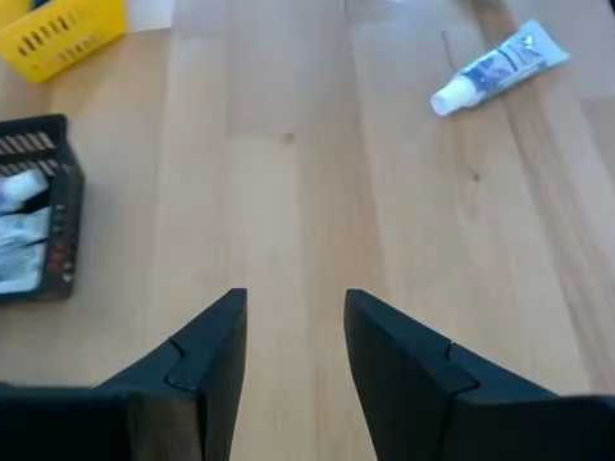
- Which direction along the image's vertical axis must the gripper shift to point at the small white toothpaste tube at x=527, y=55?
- up
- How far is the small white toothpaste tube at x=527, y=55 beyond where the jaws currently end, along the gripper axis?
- roughly 7.9 inches
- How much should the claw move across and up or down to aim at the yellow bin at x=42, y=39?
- left: 6.5 inches / up: 3.4 inches
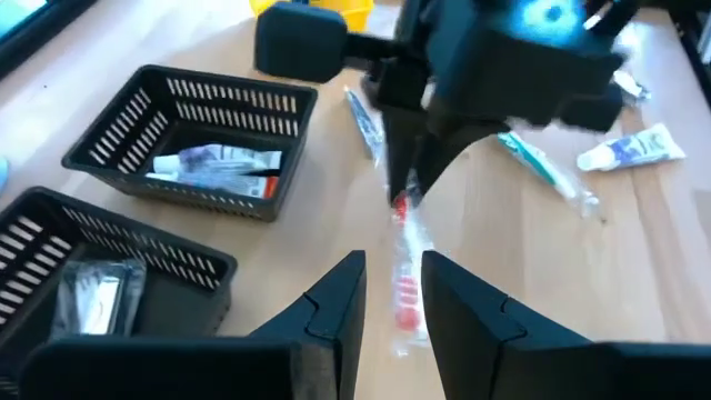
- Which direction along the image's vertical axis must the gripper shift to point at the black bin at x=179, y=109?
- up
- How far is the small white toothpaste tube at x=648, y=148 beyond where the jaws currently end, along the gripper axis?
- roughly 8.4 inches
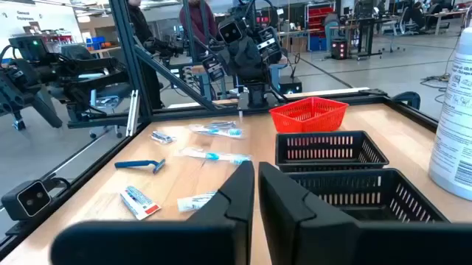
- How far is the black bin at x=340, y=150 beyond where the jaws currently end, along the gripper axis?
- roughly 11.7 inches
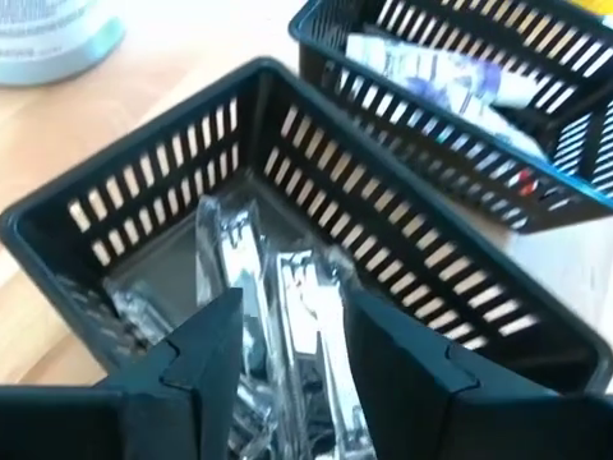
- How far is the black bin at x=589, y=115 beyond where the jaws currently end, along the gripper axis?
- roughly 5.0 inches
